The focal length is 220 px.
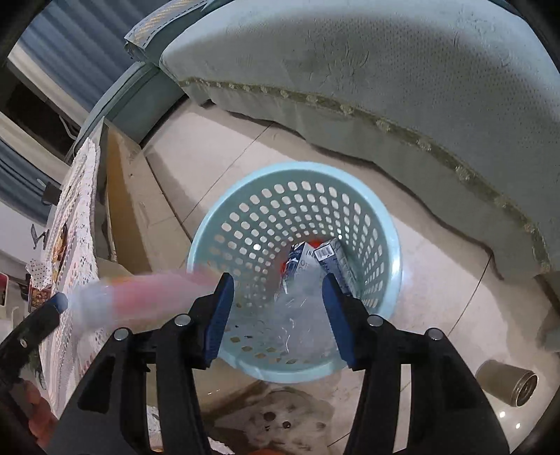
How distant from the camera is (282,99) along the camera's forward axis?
46.7 centimetres

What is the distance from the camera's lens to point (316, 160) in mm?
582

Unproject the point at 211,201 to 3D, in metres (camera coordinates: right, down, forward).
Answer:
(-0.223, -0.085, 0.679)

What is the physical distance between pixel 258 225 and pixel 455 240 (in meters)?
0.439

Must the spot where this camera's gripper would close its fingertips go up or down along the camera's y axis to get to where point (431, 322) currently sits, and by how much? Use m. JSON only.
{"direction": "down", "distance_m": 0.164}

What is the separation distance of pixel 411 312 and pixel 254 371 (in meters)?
0.348

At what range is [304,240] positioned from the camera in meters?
0.441

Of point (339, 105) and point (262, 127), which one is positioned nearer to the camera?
point (339, 105)

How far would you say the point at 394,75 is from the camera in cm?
20.9

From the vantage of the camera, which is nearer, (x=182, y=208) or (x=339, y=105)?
(x=339, y=105)

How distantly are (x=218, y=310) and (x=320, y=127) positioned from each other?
0.490 metres

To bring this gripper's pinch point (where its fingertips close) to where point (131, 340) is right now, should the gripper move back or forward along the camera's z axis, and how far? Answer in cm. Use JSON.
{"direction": "back", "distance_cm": 7.0}

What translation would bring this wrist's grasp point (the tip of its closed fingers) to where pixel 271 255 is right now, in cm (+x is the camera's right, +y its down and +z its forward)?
(-1.7, 2.0, 30.9)

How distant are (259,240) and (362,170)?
1.080 feet

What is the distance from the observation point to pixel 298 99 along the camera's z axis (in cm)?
42.8

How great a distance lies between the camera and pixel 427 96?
19.6 centimetres

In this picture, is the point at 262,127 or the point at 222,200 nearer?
the point at 222,200

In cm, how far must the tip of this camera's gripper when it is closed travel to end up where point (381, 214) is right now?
14.7

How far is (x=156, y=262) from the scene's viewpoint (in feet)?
1.205

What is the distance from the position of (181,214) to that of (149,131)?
83.7cm

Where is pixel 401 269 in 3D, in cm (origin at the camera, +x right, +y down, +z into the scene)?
(12.2, 4.2, 19.0)

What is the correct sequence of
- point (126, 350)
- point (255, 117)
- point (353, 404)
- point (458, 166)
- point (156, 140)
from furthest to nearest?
point (156, 140)
point (255, 117)
point (353, 404)
point (458, 166)
point (126, 350)

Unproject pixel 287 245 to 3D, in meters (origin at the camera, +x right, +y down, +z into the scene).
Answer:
(0.017, 0.038, 0.449)

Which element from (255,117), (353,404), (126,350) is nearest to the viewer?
(126,350)

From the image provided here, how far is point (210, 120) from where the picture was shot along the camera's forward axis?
0.887m

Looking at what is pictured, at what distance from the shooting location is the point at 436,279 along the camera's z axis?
36.6 centimetres

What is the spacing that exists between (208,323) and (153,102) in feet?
4.659
